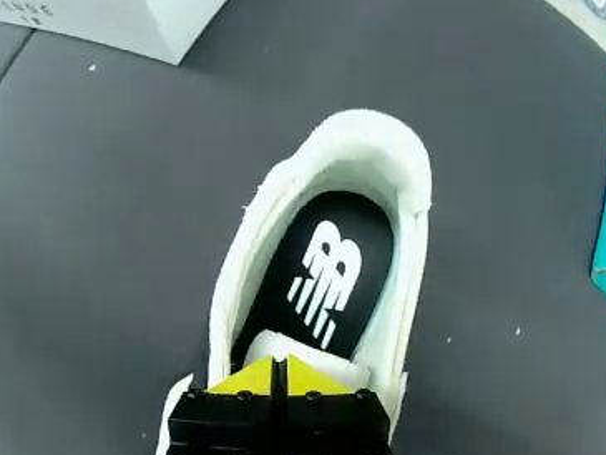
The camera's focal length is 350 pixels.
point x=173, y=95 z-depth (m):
0.23
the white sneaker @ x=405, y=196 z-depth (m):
0.13
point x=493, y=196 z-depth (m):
0.23
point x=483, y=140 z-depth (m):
0.24
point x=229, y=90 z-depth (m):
0.23
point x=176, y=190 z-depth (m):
0.22
